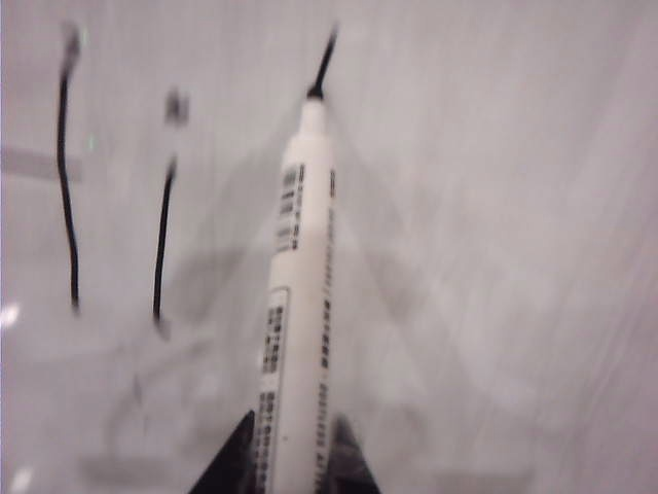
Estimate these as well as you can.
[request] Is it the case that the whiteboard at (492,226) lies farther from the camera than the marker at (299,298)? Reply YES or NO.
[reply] YES
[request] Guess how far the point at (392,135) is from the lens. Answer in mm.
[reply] I'd say 139 mm.
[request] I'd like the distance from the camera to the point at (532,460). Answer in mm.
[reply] The camera is 184 mm from the point at (532,460).
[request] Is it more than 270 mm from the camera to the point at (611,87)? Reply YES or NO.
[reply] NO
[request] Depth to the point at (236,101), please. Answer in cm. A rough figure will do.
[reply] Somewhere near 14 cm.
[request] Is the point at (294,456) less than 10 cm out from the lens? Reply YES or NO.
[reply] YES
